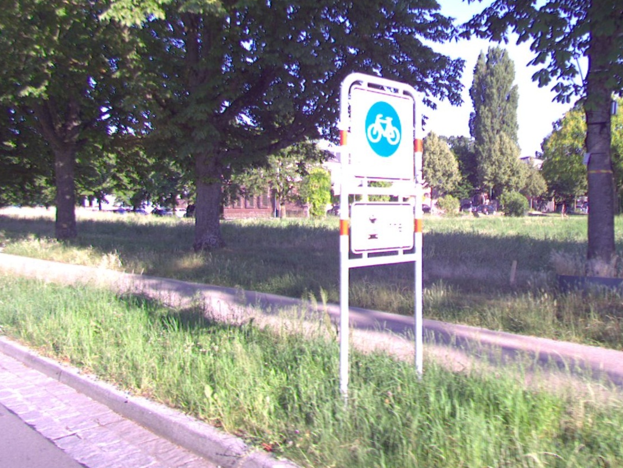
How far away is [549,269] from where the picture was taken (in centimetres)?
783

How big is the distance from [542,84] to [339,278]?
4.81 metres

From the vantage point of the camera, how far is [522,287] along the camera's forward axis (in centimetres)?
864

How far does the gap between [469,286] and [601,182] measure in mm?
2604

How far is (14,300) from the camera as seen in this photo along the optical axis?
987 cm

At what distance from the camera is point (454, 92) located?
45.9ft

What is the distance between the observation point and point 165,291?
35.5 ft

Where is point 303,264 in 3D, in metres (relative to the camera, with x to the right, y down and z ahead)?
(-0.13, 0.63, 12.48)

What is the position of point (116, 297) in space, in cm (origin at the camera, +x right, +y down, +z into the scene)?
(-274, 87, 888)

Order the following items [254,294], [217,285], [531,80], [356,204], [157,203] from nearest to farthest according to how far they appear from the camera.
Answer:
[531,80]
[254,294]
[217,285]
[157,203]
[356,204]

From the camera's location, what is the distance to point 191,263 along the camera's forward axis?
13575 millimetres

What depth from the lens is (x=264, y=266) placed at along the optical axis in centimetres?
1231

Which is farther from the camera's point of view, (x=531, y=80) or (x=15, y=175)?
(x=15, y=175)

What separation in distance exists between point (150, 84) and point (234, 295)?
5936 mm

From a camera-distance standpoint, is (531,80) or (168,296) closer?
(531,80)

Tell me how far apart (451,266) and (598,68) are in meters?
6.52

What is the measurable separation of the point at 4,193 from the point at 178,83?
26834mm

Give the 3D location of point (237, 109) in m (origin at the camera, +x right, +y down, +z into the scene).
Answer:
(-1.80, -3.03, 14.77)

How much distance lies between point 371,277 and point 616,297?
4735mm

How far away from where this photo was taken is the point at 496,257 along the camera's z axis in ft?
44.3

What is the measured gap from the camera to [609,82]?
6.83 meters

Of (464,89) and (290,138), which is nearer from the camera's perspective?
(464,89)

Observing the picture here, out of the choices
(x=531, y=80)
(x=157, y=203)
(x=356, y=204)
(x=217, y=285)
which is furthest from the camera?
(x=356, y=204)
